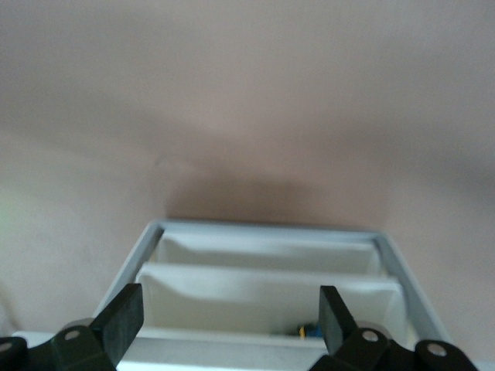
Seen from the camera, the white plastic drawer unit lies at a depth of 30.6 cm.
